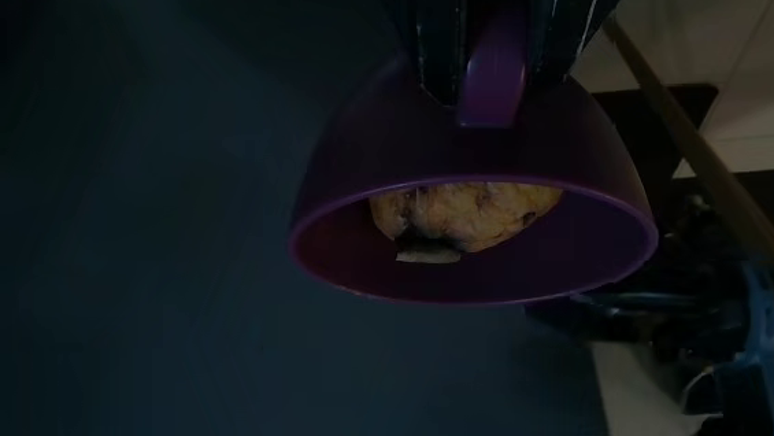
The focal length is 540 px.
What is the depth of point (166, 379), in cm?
38.3
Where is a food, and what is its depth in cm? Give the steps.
Position in the image: (436, 222)
Edge pixels: (382, 231), (550, 209)
Span in pixels = sqrt((550 - 382)^2 + (231 - 209)^2) = 169 px
Actual span: about 5.1 cm
Distance = focal length * actual span / span in pixels = 540 * 5.1 / 169 = 16.3 cm
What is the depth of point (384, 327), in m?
0.39
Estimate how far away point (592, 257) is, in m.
0.17
